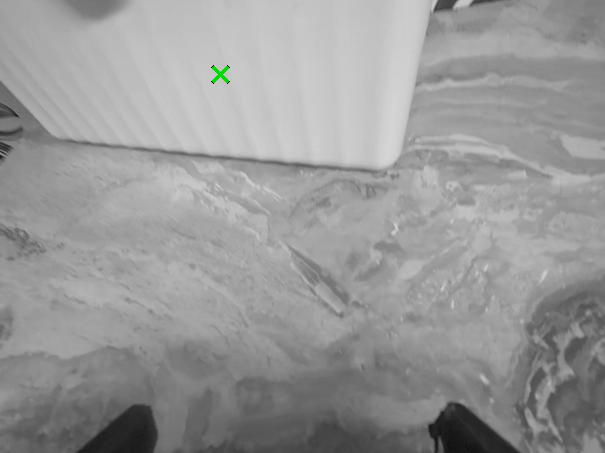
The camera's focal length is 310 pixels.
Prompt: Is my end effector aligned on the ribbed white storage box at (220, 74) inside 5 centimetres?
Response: No.

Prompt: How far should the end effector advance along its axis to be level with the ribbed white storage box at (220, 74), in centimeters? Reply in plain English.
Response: 13.5 centimetres or so.

